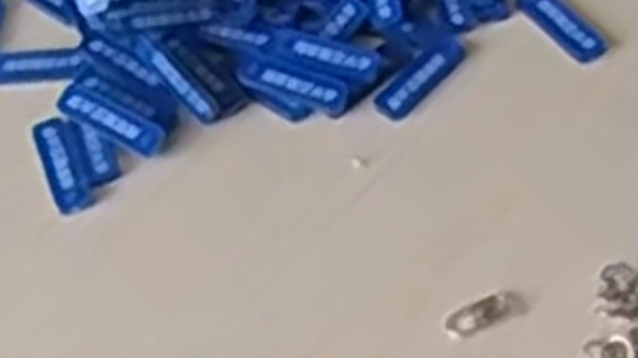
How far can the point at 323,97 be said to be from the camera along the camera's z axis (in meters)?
0.35

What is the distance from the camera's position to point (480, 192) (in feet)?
1.10

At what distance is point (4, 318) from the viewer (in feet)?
1.09

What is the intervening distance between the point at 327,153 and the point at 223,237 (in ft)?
0.11

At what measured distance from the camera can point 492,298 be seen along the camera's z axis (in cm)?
31.5

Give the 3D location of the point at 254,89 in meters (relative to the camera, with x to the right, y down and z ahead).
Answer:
(-0.017, -0.023, 0.353)

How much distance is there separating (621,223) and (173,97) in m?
0.12

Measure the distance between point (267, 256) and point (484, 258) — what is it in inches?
2.08

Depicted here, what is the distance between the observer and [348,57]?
1.156 feet

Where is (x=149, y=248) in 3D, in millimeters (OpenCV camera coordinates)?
(-41, 17, 337)

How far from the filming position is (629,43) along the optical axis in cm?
35.0

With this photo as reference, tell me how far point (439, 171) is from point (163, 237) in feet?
0.23

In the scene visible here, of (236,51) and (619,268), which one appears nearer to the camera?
(619,268)

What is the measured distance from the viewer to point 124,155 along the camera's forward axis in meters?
0.35

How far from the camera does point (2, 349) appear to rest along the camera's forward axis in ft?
1.07

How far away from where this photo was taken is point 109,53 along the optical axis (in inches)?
14.18

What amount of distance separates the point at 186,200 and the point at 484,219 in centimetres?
7.5

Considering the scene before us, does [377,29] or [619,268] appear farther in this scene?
[377,29]

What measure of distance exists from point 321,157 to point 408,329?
54 millimetres

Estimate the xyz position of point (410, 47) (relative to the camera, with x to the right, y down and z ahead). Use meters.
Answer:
(0.025, -0.035, 0.357)

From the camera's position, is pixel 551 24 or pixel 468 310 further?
pixel 551 24
